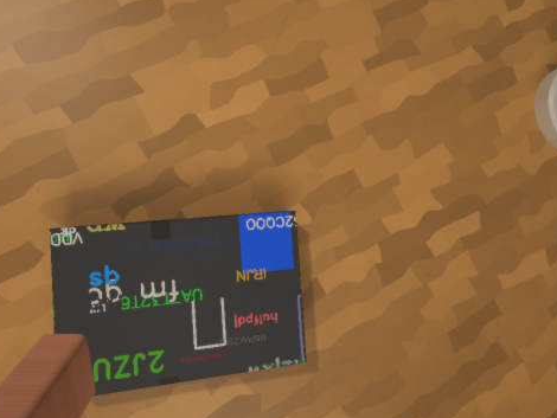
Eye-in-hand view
(1) Estimate the camera's range to the surface at (409, 298). Answer in mm.
Solution: Its depth is about 387 mm.
(2) Between the surface at (417, 368) and the box @ (180, 296), what's closest to the camera?
Solution: It's the box @ (180, 296).
(3) How far away does the surface at (462, 62) sit from the point where this was shot? Answer in mm.
Solution: 401 mm, roughly.
